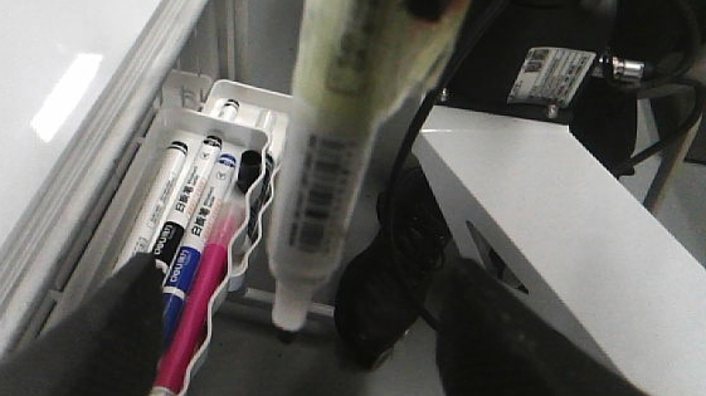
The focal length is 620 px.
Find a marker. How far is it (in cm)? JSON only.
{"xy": [175, 361], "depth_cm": 34.1}
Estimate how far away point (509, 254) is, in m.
0.40
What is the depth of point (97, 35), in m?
0.26
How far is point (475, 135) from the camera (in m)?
0.40
